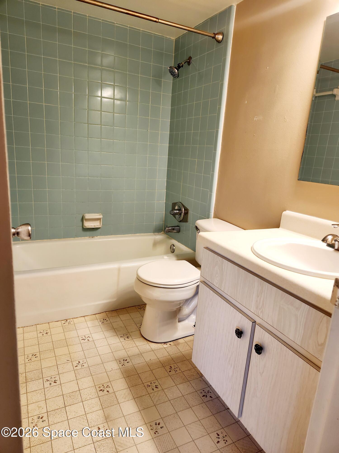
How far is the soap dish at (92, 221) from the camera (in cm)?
266.9
